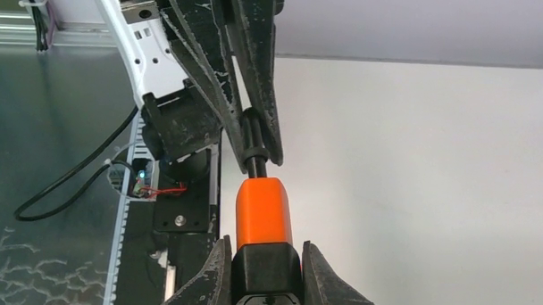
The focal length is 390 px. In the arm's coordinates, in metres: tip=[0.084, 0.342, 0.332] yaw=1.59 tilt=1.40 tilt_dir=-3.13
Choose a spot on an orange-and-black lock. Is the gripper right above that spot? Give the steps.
Orange-and-black lock: at (263, 214)
Where the gripper would land: (272, 248)
Gap right in the image ≈ -0.004 m
Gap up in the image ≈ 0.000 m
Image right, in the arm's axes = (cos(yaw), sin(yaw)) = (cos(1.59), sin(1.59)) = (-0.019, 1.000)
Image up, in the arm's axes = (-sin(yaw), cos(yaw)) = (-1.000, -0.019)
Move = gap right · image right + gap up · image up = -0.004 · (-0.019, 1.000) + 0.000 · (-1.000, -0.019) = (0.000, -0.004) m
New position = tip + move = (0.084, 0.342) + (0.000, -0.004) = (0.084, 0.338) m
Distance to move = √(0.000² + (-0.004)²) = 0.004 m
Lined up (within 0.02 m)? 0.004 < 0.02, so yes
